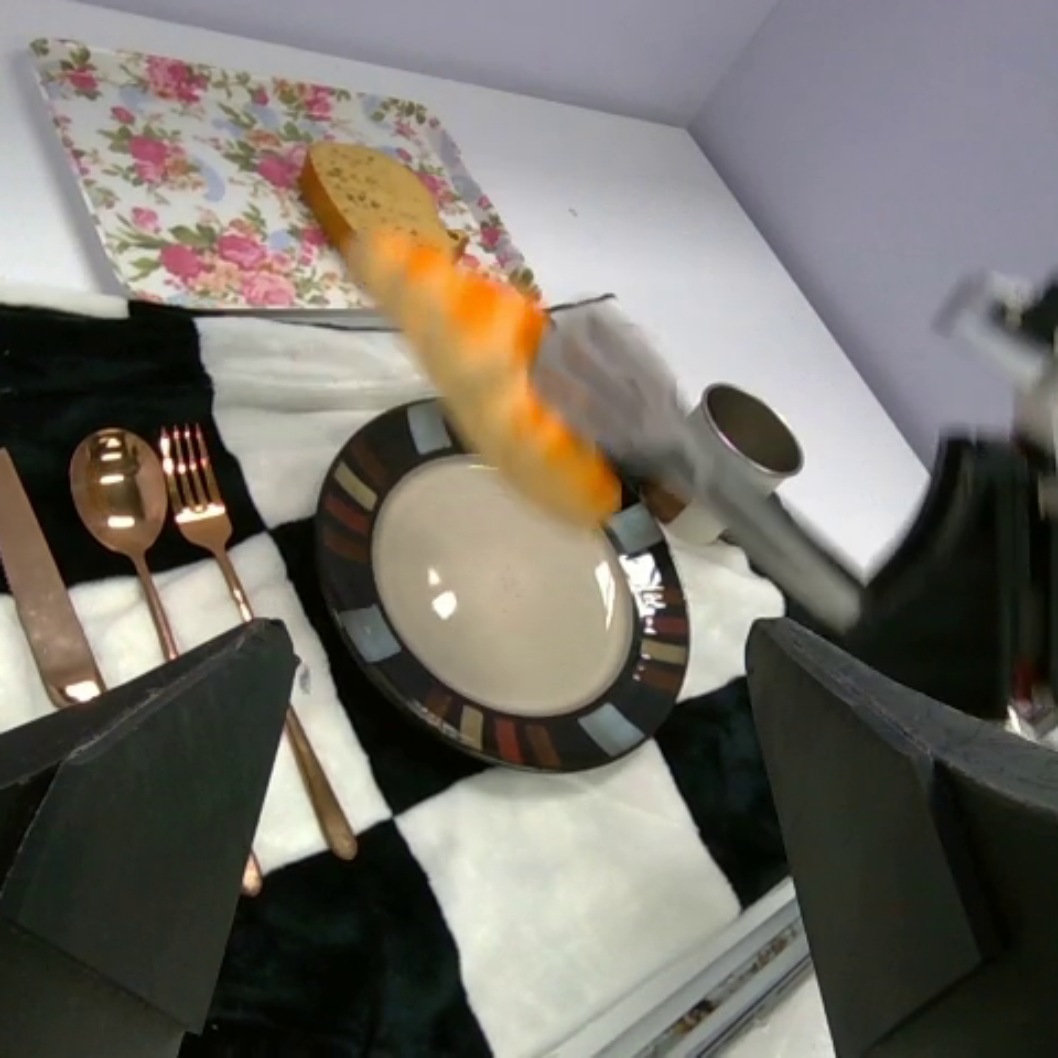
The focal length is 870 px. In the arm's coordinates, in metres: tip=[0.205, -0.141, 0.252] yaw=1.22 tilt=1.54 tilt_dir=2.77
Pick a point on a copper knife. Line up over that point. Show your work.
Copper knife: at (40, 596)
Spot straight below the gripper: (219, 922)
Gap right in the image: about -0.095 m
Gap up in the image: about 0.108 m
Image right, in the arm's axes = (cos(yaw), sin(yaw)) = (cos(1.22), sin(1.22)) = (0.344, 0.939)
Image up, in the arm's axes = (-sin(yaw), cos(yaw)) = (-0.939, 0.344)
Move = gap right * image right + gap up * image up = -0.095 * (0.344, 0.939) + 0.108 * (-0.939, 0.344) = (-0.134, -0.052) m
Target = tip + move = (0.205, -0.141) + (-0.134, -0.052) = (0.071, -0.193) m
Length of the move = sqrt((-0.134)^2 + (-0.052)^2) = 0.144 m
Already lined up (within 0.02 m)? 0.144 >= 0.02, so no
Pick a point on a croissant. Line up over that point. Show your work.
Croissant: at (488, 375)
Spot straight below the gripper: (219, 922)
Gap right in the image: about 0.033 m
Gap up in the image: about 0.172 m
Image right, in the arm's axes = (cos(yaw), sin(yaw)) = (cos(1.22), sin(1.22)) = (0.344, 0.939)
Image up, in the arm's axes = (-sin(yaw), cos(yaw)) = (-0.939, 0.344)
Move = gap right * image right + gap up * image up = 0.033 * (0.344, 0.939) + 0.172 * (-0.939, 0.344) = (-0.150, 0.090) m
Target = tip + move = (0.205, -0.141) + (-0.150, 0.090) = (0.055, -0.051) m
Length of the move = sqrt((-0.150)^2 + 0.090^2) = 0.175 m
Already lined up (within 0.02 m)? 0.175 >= 0.02, so no
